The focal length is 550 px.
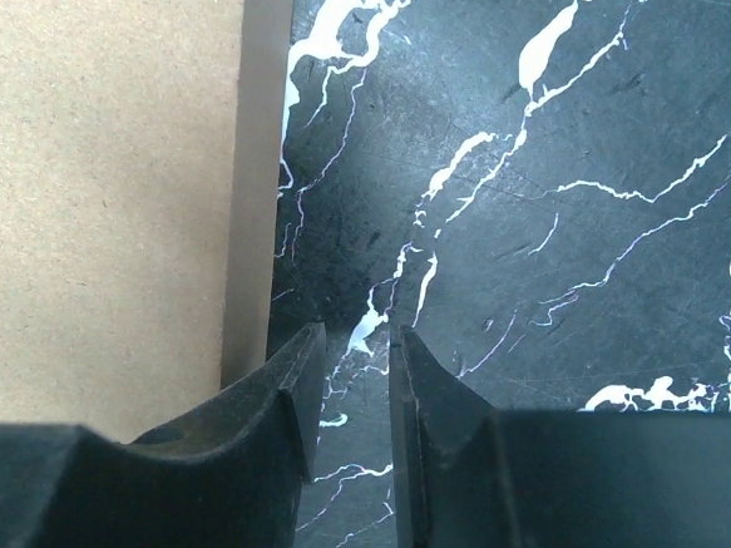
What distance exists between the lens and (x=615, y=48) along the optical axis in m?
0.157

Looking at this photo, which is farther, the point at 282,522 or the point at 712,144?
the point at 712,144

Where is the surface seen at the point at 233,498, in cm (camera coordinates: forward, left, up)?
(6.2, 1.5, -2.5)

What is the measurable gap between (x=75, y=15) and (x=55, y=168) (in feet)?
0.138

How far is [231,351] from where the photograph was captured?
0.579ft

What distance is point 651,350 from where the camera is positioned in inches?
7.36

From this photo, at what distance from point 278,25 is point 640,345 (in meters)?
0.156

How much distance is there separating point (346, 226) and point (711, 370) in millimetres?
142

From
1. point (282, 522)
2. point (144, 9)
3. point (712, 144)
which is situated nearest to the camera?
point (282, 522)

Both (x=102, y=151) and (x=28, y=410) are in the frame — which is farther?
(x=28, y=410)

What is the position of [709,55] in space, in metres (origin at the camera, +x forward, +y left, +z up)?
(0.159, -0.103, 0.066)

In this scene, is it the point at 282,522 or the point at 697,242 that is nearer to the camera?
the point at 282,522

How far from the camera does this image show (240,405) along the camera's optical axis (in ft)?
0.289

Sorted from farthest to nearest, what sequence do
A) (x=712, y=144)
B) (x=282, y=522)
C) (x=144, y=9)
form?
(x=712, y=144)
(x=144, y=9)
(x=282, y=522)

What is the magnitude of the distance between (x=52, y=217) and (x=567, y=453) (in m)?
0.168

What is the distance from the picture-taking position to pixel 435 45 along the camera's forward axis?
6.05 inches

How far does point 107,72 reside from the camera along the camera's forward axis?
0.493 ft

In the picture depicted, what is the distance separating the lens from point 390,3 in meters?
0.150

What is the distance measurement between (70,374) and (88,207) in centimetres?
5.5

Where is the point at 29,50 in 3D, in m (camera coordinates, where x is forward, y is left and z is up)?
(0.148, 0.091, 0.060)

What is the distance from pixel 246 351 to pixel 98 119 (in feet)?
0.266

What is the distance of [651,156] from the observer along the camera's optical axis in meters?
0.167

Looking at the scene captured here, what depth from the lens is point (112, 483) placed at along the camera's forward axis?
4.1 centimetres
